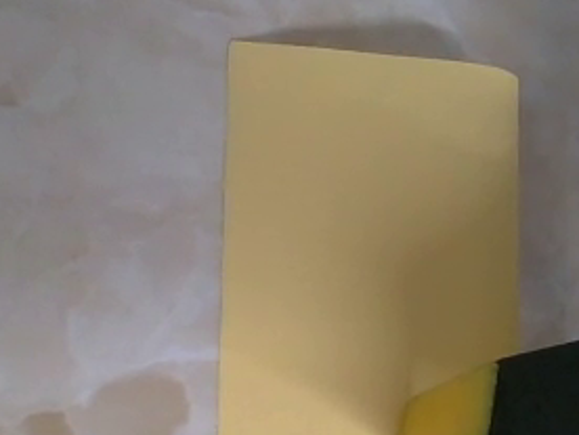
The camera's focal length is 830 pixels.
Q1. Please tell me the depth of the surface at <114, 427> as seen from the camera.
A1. Roughly 7 in from the viewpoint.

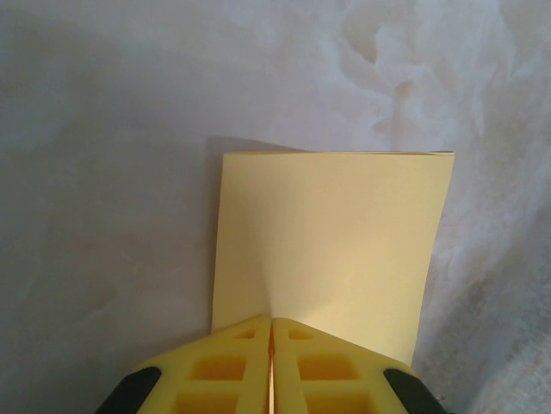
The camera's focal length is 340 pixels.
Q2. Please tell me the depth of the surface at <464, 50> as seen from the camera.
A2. Roughly 4 in from the viewpoint.

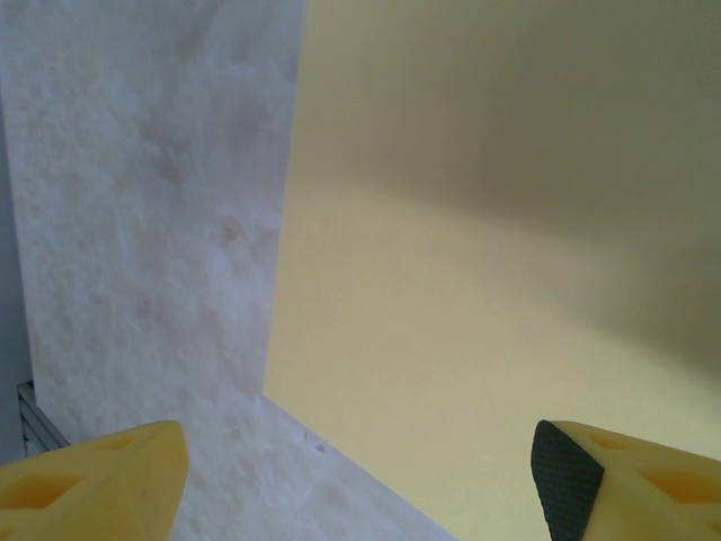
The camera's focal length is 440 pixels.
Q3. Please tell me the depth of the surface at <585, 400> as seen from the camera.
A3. Roughly 5 in from the viewpoint.

